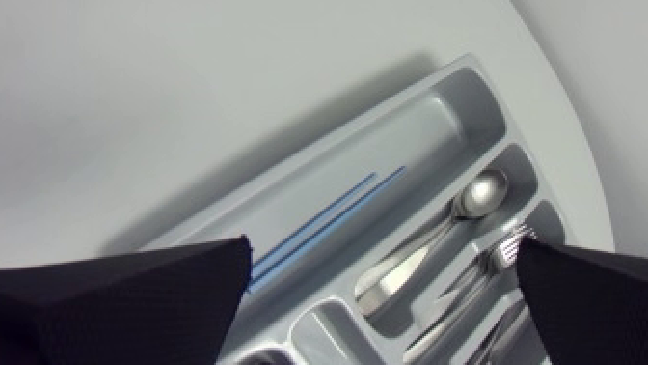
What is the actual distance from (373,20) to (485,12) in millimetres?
183

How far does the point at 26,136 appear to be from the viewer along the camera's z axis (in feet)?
0.845

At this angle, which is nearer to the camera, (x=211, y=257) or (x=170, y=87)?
(x=211, y=257)

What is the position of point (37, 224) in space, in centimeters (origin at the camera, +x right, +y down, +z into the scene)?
(-19.8, 3.4, 25.4)

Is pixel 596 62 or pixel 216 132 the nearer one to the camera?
pixel 216 132

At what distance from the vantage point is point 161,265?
0.070 meters

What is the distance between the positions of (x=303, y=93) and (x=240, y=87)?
0.055 metres

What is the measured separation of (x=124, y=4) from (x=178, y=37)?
0.178ft

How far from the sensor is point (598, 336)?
0.205ft

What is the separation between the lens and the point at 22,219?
0.820 ft

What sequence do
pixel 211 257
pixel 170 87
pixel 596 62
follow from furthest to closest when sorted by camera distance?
pixel 596 62
pixel 170 87
pixel 211 257

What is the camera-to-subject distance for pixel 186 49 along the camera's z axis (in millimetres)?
321

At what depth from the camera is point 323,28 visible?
1.245 feet

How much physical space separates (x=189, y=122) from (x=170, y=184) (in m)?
0.048

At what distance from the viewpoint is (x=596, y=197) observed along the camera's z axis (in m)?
0.539

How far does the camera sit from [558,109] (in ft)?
1.733

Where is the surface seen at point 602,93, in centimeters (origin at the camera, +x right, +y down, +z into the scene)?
(35.9, -11.0, 47.7)
